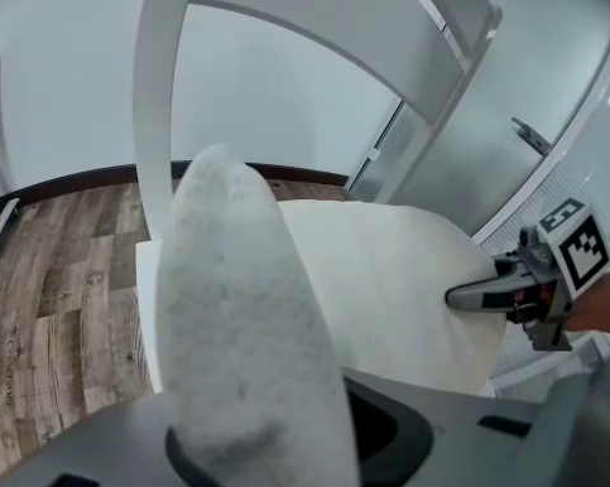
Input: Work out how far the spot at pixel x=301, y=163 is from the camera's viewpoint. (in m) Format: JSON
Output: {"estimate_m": 1.317}
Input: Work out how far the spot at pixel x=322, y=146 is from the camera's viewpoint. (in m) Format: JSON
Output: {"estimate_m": 1.289}
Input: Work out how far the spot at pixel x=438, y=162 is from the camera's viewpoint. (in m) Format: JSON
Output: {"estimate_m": 1.061}
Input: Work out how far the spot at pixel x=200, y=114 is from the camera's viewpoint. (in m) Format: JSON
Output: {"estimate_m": 0.801}
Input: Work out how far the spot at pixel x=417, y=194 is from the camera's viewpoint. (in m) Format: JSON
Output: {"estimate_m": 1.208}
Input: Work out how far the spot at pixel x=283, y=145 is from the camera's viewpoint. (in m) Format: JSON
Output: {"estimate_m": 1.157}
